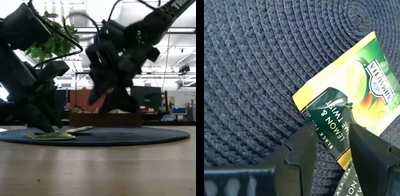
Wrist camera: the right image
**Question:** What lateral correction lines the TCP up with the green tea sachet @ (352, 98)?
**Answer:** 1.3 cm to the right

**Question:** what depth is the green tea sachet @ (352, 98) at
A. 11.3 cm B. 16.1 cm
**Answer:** A

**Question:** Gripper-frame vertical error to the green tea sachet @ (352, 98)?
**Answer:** 1.8 cm up

